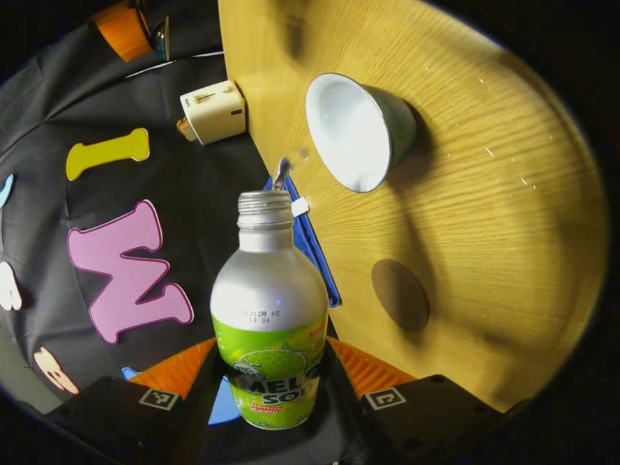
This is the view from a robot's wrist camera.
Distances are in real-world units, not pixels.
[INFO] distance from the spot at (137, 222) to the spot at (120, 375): 46.9 centimetres
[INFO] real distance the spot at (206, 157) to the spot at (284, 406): 58.0 centimetres
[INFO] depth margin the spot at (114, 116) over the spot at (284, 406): 30.7 centimetres
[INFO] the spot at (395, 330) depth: 23.4 centimetres
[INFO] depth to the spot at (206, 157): 49.4 centimetres
